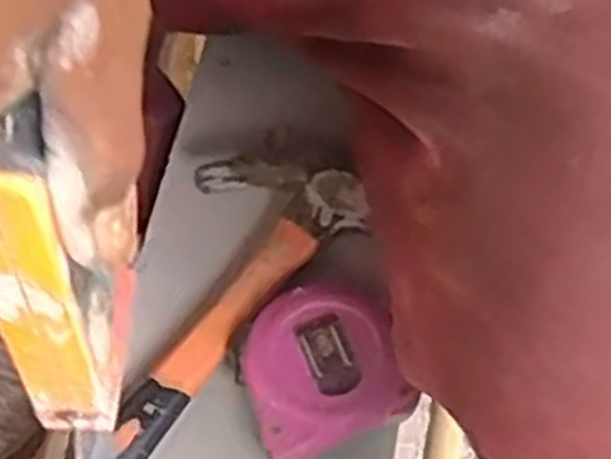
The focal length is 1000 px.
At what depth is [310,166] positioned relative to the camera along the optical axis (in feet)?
1.707

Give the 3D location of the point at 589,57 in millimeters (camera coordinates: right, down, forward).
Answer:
(54, -33, 191)

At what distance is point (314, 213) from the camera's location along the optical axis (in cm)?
50.9

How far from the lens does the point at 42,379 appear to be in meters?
0.287

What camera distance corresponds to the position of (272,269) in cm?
50.2

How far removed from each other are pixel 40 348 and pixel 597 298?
0.532 ft

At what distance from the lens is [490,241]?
18.2 centimetres

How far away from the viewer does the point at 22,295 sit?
252mm

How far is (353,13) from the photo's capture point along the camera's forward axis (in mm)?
277

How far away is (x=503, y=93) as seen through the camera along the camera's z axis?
0.200 meters

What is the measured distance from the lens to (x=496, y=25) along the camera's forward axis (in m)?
0.220

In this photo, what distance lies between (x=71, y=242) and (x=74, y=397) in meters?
0.073

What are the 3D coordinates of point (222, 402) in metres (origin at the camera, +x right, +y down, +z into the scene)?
(-0.040, 0.084, 0.487)

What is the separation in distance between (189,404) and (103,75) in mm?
283

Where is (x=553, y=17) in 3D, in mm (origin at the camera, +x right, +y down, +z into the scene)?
(52, -44, 209)

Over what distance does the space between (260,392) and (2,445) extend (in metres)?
0.178

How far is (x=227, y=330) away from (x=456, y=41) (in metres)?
0.287
